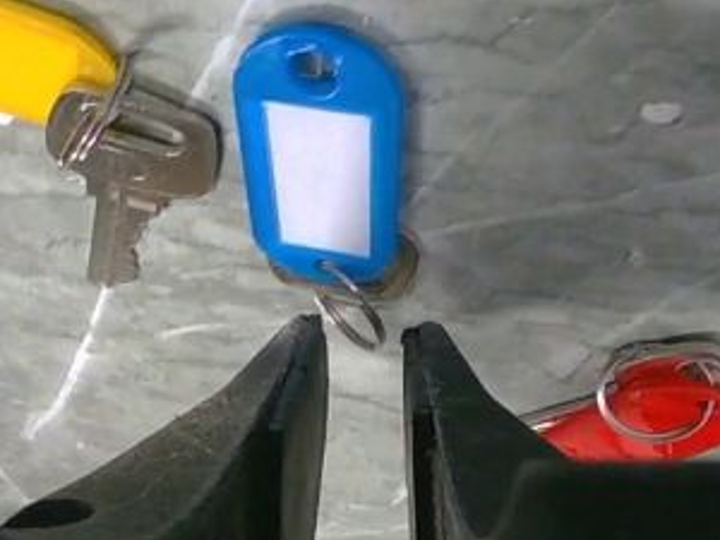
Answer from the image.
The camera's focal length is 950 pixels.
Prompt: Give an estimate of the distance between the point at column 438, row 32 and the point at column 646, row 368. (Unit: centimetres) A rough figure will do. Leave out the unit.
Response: 7

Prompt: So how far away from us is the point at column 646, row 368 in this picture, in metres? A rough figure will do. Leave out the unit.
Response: 0.15

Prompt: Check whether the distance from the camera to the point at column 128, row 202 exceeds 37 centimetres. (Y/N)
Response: N.

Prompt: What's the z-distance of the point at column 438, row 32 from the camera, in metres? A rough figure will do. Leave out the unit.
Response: 0.11

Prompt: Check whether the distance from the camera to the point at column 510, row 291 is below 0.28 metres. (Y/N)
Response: Y.

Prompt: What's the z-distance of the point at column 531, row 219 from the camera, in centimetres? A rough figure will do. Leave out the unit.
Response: 13

